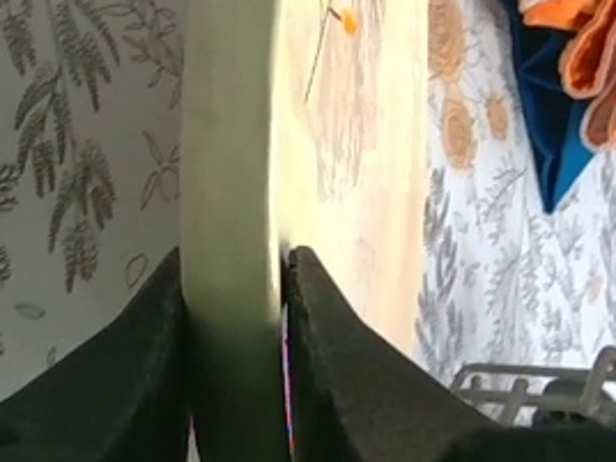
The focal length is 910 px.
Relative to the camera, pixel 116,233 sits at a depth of 210 mm.
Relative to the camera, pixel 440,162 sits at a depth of 342 mm.
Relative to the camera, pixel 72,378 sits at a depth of 91 mm.
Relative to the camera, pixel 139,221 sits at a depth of 216 mm.
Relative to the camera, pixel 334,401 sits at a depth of 85 mm.
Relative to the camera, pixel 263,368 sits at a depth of 111 mm.
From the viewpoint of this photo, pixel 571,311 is 446 mm away.
